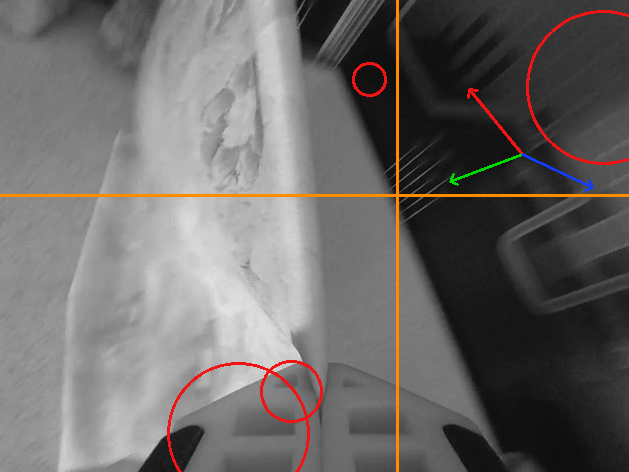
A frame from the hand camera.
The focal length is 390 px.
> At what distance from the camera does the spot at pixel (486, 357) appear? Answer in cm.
about 61.7 cm
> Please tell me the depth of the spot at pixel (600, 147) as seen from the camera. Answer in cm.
about 48.8 cm
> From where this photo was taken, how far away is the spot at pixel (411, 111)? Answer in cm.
about 72.2 cm
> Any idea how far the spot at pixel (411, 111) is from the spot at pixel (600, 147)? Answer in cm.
about 32.4 cm
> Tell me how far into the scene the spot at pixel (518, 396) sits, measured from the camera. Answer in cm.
about 57.8 cm
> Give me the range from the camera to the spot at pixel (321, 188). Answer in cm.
about 64.6 cm
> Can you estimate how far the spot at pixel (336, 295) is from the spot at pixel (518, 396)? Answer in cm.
about 31.9 cm
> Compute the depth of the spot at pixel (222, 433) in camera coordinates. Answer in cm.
about 6.2 cm
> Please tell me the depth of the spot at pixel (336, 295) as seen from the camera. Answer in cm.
about 55.7 cm
